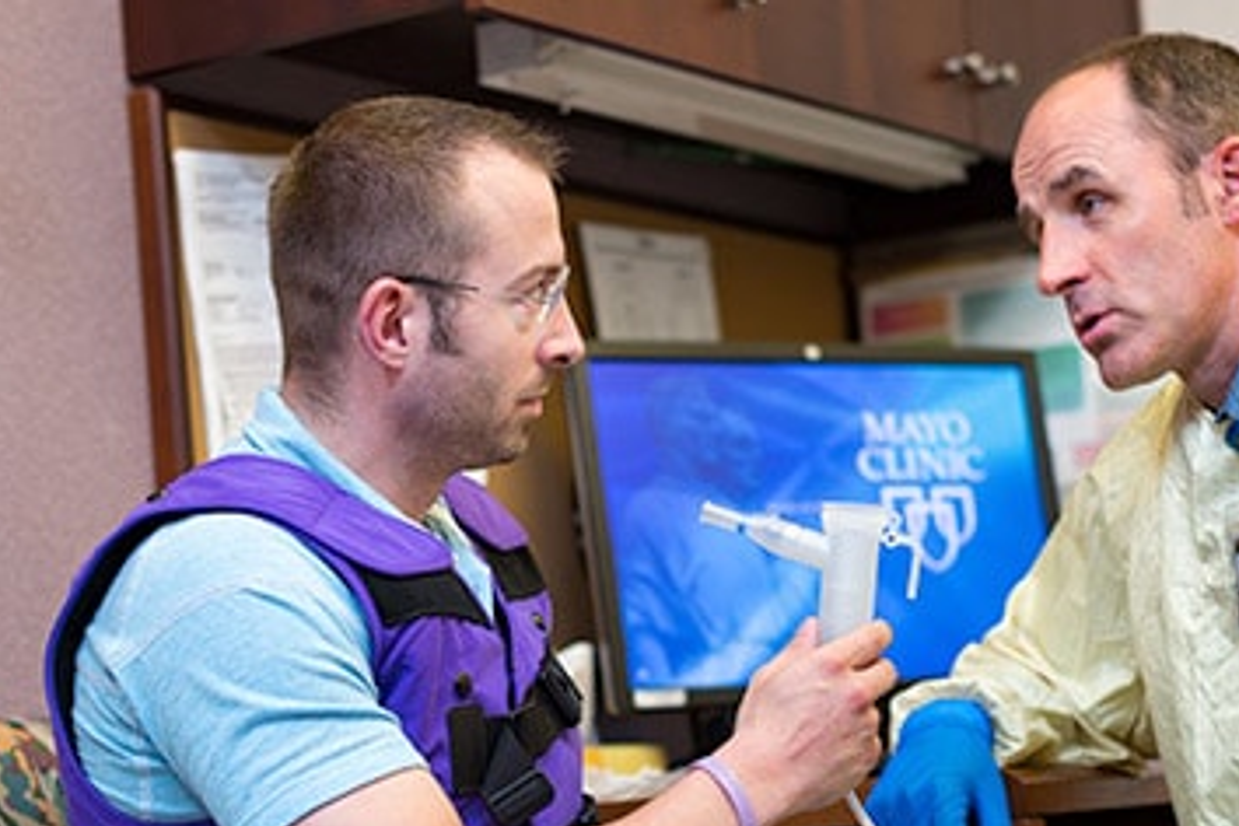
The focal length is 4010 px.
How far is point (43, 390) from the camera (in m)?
4.284
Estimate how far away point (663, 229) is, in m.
5.340
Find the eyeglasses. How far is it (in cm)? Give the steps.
Pixel: (523, 299)
Edges: (393, 278), (561, 299)
Apparent size = sqrt((561 - 393)^2 + (299 - 278)^2) = 169 px
Actual size: about 15.2 cm
Depth = focal length * actual size / apparent size = 4010 * 15.2 / 169 = 360.7 cm
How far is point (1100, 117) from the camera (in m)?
4.107
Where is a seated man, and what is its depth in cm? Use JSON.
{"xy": [460, 824], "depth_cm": 326.5}
